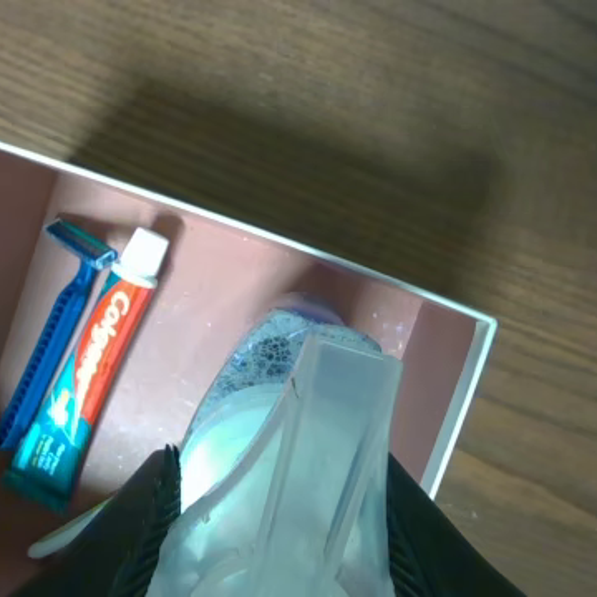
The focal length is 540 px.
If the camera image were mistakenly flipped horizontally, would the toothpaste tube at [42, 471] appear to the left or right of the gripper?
right
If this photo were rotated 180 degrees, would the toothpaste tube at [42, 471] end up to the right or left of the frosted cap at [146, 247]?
right
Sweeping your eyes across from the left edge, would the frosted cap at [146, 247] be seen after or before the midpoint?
before
